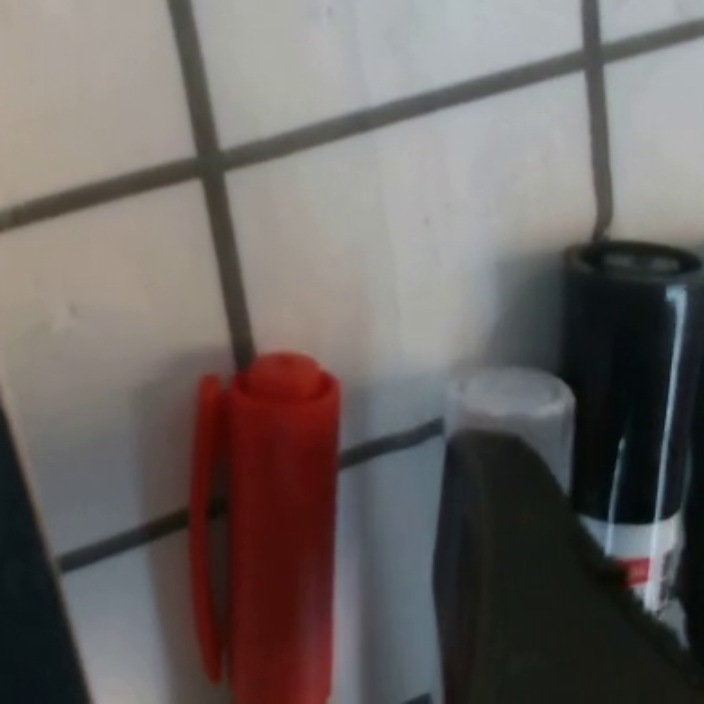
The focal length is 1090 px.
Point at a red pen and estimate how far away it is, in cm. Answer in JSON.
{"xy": [272, 426], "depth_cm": 11.7}
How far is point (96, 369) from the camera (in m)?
0.121
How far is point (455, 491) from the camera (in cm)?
10.3
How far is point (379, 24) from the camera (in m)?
0.122
